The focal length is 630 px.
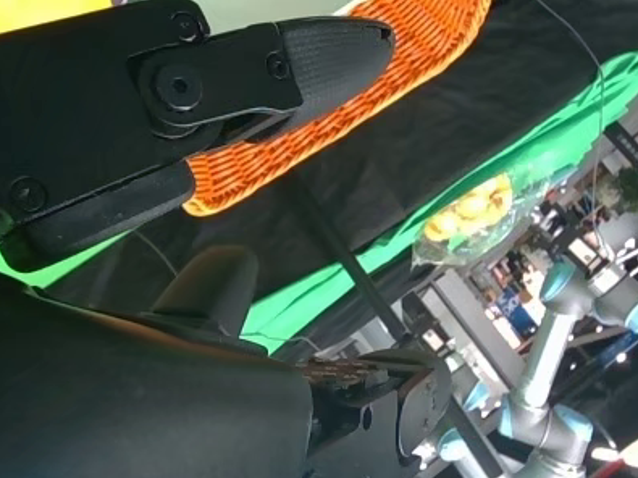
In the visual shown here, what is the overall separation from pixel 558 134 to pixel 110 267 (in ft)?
2.544

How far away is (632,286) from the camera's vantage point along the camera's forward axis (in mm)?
1157

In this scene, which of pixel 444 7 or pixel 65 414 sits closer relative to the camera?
pixel 65 414

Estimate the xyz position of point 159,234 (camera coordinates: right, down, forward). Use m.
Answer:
(-0.242, -0.006, 0.955)

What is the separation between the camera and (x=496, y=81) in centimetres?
103.8

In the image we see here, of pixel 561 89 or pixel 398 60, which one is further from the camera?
pixel 561 89

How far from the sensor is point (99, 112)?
0.254ft

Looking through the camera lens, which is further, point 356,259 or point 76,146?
point 356,259

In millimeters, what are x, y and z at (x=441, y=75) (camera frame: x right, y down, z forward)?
(207, -276, 1048)

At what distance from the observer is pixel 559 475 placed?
1.630 m

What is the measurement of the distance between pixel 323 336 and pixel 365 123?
1.658 feet

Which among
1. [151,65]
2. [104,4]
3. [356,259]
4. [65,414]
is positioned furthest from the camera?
[356,259]

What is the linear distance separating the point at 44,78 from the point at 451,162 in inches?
38.25

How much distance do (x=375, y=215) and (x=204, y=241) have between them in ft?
0.885

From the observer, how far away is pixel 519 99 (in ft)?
3.371

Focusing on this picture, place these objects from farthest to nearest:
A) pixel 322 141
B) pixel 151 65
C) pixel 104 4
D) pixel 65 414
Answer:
1. pixel 322 141
2. pixel 104 4
3. pixel 151 65
4. pixel 65 414

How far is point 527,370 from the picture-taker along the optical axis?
1.613 m

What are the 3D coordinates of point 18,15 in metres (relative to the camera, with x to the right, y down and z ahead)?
(-0.139, -0.104, 0.289)

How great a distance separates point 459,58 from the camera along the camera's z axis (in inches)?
41.50

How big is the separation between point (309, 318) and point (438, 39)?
2.338 feet

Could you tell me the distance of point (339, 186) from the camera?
1.003m

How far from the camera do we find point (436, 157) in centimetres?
101.1

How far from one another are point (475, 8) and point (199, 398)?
0.491 metres
